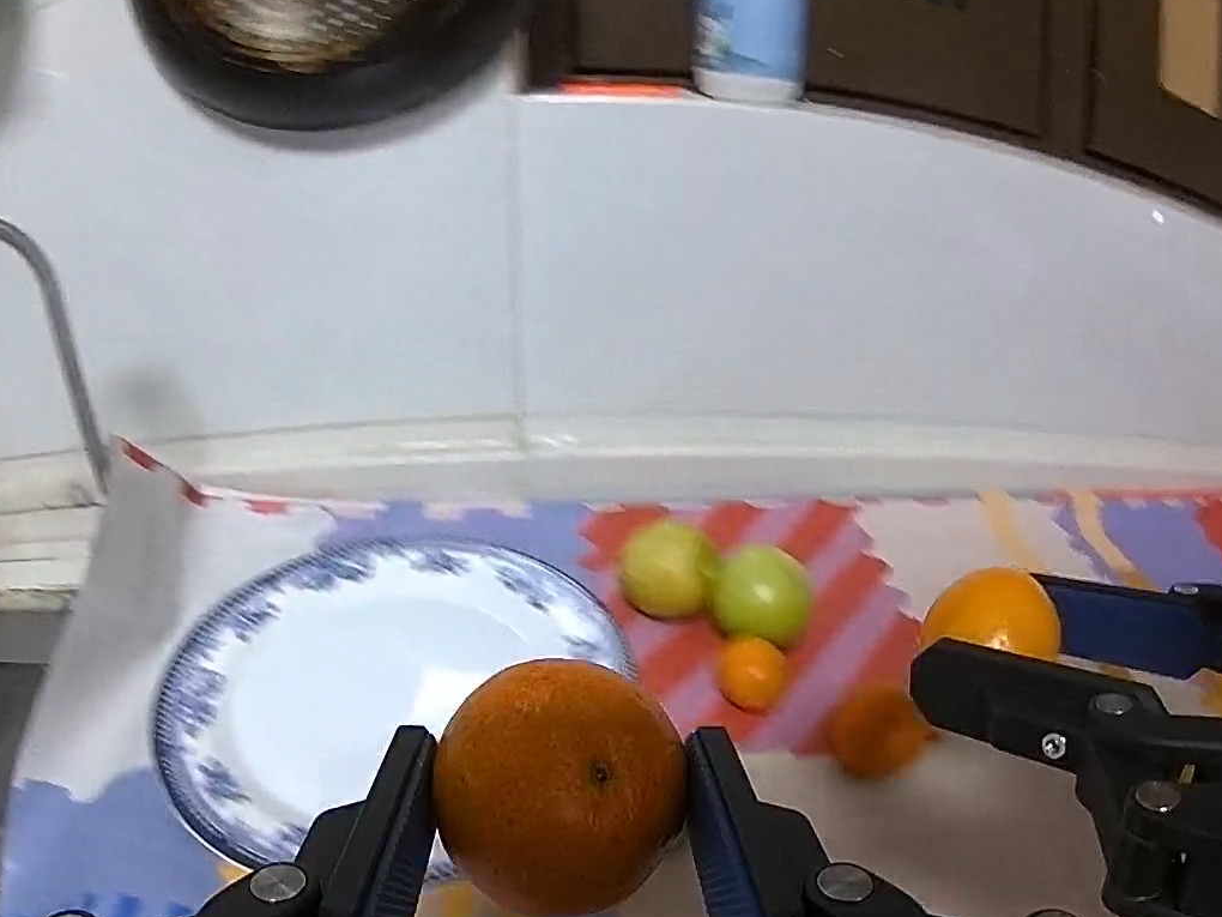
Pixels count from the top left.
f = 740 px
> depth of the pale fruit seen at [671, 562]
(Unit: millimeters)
Close to 348 millimeters.
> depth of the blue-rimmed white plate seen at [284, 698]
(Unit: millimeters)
Close to 320 millimeters.
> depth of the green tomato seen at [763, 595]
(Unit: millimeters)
Close to 328 millimeters.
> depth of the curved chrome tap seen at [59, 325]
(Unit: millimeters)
Close to 282 millimeters.
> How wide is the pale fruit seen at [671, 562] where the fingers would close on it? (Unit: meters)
Somewhere near 0.046 meters.
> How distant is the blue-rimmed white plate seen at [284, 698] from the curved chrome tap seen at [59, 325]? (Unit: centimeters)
roughly 21.4 centimeters
